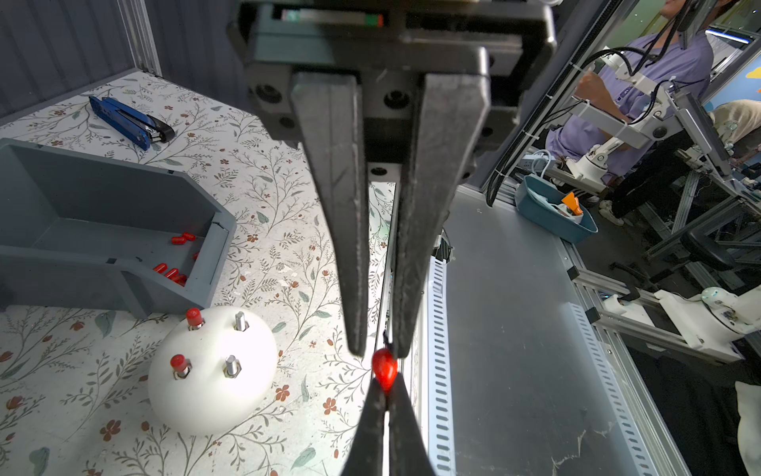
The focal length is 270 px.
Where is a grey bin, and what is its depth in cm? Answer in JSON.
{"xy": [93, 215], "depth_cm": 39.6}
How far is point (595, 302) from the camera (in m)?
0.68
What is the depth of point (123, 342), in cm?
32.8
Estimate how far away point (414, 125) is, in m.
0.07
